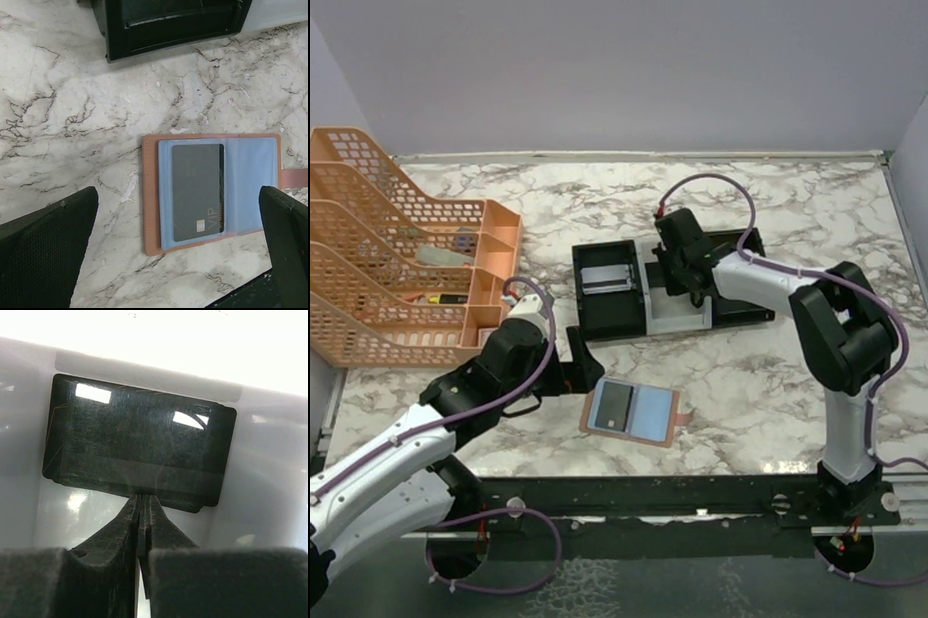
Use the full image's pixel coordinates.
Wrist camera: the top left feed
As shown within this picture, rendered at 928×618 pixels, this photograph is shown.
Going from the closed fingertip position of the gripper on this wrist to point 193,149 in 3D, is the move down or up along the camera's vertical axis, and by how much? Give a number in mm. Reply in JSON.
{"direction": "up", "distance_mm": 24}

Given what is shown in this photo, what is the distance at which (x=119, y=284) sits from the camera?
0.237 metres

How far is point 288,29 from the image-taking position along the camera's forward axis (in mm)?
294

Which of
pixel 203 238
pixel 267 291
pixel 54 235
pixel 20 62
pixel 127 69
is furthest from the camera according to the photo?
pixel 267 291

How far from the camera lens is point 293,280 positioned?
96 millimetres

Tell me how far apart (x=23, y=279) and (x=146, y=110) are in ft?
0.565

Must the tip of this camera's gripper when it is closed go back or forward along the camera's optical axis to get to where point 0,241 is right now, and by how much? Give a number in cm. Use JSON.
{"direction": "back", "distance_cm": 6.7}

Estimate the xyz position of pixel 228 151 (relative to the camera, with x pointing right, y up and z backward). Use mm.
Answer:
(72, 2, -261)

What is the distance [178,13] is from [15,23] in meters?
0.112

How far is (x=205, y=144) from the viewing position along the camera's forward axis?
25.1cm

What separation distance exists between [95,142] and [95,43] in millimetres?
76

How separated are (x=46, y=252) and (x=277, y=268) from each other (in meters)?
0.093

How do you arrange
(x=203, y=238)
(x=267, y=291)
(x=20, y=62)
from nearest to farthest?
1. (x=20, y=62)
2. (x=203, y=238)
3. (x=267, y=291)

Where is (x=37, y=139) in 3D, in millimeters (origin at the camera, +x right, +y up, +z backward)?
(-82, 10, -211)

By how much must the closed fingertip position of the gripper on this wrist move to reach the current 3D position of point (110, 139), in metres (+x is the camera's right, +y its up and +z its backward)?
(-0.047, 0.032, -0.081)

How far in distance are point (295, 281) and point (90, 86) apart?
0.622 ft

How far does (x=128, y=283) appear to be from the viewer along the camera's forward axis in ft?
0.787

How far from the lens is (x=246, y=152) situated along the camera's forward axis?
26.9 cm

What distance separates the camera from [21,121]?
0.680 ft

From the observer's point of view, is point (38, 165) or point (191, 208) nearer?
point (38, 165)

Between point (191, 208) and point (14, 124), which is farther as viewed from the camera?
point (191, 208)

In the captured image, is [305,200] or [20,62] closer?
[20,62]

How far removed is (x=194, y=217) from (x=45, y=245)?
16.9cm

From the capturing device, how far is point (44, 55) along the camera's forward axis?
21.1 centimetres

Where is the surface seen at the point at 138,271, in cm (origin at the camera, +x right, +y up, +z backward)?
(-1.2, -10.2, -24.3)

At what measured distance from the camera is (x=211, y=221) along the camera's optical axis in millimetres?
256

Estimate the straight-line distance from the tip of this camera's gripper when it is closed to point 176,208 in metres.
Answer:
0.099
